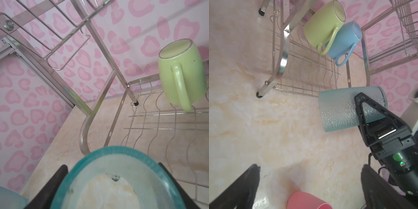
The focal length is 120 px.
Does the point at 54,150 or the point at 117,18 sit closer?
the point at 117,18

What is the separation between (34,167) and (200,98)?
726mm

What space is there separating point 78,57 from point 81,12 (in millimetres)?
241

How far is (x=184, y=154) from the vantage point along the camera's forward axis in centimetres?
23.3

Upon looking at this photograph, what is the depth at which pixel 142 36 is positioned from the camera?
341 millimetres

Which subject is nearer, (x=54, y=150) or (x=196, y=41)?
(x=196, y=41)

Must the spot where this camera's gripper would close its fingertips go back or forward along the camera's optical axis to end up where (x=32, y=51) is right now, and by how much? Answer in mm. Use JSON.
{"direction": "forward", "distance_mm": 79}

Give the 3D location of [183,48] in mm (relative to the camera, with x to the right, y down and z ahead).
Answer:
(136, -89, 195)

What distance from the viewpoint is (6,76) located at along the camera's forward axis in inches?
21.83

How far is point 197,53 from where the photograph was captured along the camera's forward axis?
0.632 ft

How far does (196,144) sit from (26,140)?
2.219 ft

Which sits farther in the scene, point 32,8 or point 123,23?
point 123,23

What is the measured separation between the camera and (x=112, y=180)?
0.948 feet

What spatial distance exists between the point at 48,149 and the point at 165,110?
533 mm

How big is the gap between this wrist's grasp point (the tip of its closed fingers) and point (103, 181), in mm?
247

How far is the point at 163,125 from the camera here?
0.300m

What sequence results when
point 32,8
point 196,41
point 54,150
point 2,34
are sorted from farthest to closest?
point 54,150 > point 196,41 > point 32,8 > point 2,34

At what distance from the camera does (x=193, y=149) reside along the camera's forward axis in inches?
9.02

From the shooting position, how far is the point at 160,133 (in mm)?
292

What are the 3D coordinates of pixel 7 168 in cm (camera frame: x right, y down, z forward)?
(-42.1, 25.9, 52.6)

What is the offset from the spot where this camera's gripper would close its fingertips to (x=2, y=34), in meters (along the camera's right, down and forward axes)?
(-0.128, -0.131, 0.055)

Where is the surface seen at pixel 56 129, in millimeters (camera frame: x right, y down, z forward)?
(-282, 138, 697)

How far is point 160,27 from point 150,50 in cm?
6.2

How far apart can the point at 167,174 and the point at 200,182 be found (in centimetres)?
21.1

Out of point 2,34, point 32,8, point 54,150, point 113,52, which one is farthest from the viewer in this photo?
point 54,150

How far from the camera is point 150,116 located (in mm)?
342

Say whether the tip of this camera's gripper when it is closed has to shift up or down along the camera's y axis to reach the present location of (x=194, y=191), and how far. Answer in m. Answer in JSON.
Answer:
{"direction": "down", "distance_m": 0.088}
